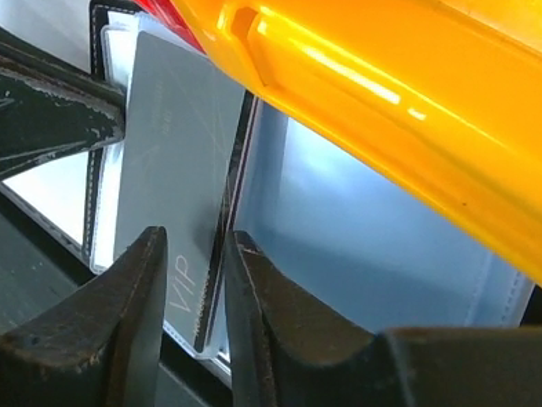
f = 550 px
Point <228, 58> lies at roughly 9.7 centimetres from the camera.
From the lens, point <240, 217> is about 15.3 centimetres away.
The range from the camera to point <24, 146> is 17.4 centimetres.
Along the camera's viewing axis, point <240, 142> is 14.4 centimetres out.
